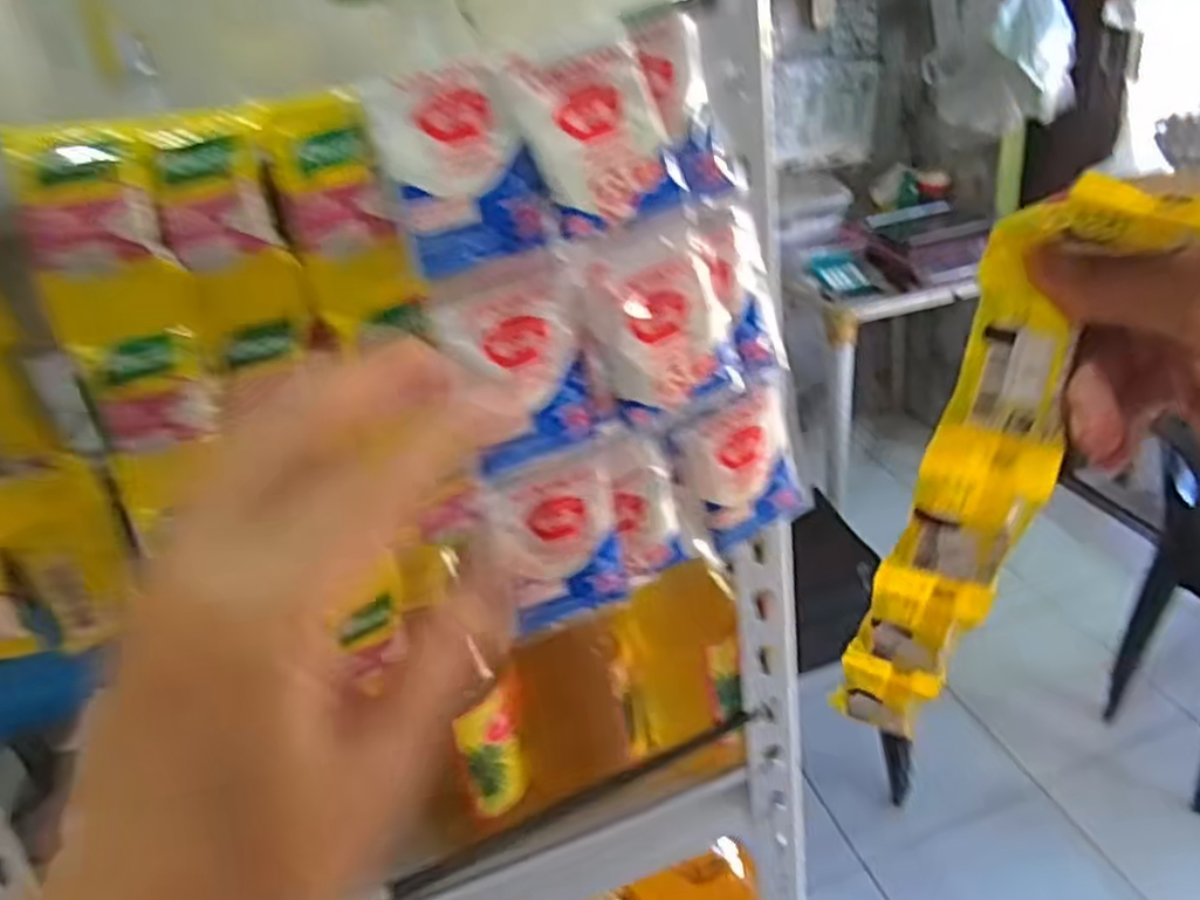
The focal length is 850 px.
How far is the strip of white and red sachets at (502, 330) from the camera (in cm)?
33.3
